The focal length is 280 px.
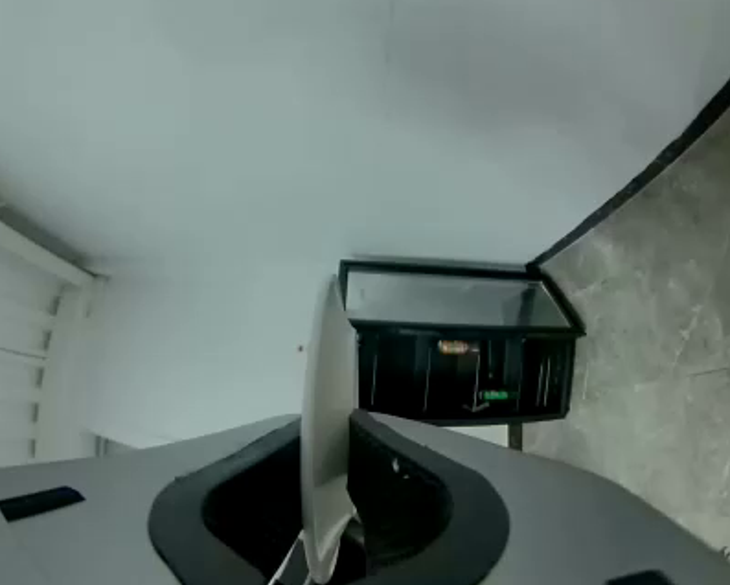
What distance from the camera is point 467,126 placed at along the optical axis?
57.7 cm

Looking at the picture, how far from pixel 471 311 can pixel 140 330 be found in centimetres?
169.4

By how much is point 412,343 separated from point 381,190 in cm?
67.3

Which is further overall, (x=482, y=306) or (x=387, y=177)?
(x=482, y=306)

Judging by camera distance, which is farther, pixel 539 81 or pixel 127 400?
pixel 127 400

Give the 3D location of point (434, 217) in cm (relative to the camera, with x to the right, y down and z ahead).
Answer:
(24.1, -25.1, 92.7)

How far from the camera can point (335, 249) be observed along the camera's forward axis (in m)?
1.14

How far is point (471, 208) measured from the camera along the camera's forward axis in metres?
0.87

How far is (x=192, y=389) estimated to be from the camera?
3.910 feet

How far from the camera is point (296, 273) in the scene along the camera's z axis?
136.0 centimetres

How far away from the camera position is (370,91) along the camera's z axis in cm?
50.2

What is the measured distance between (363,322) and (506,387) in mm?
708

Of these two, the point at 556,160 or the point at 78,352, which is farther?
the point at 78,352

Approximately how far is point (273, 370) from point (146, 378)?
0.73 m

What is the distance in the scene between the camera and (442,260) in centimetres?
121.1

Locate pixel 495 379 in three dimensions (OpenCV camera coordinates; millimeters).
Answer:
(559, 373, 1134)

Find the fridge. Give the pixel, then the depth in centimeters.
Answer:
(460, 348), 111.8 centimeters

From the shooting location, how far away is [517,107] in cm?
51.4

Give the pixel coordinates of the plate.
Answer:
(324, 352)
